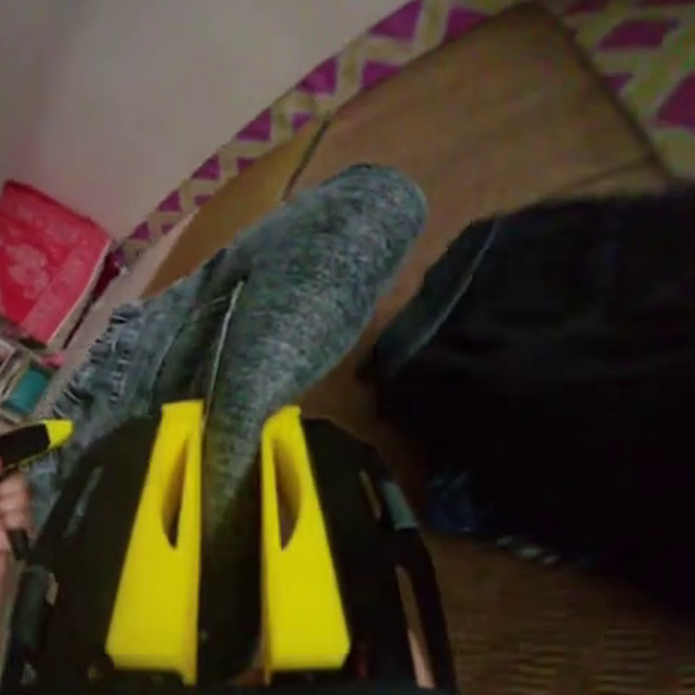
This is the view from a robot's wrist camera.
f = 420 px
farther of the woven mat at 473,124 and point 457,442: woven mat at 473,124
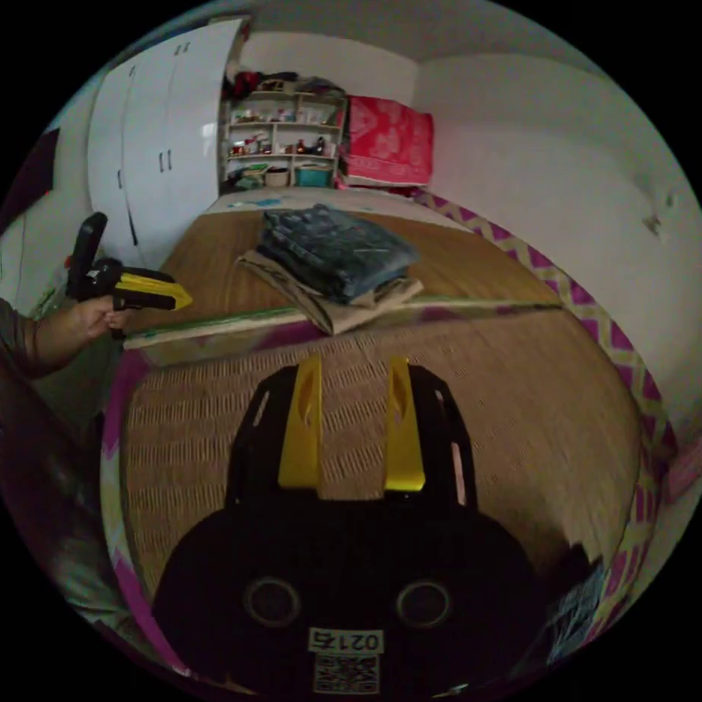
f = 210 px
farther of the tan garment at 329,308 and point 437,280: point 437,280
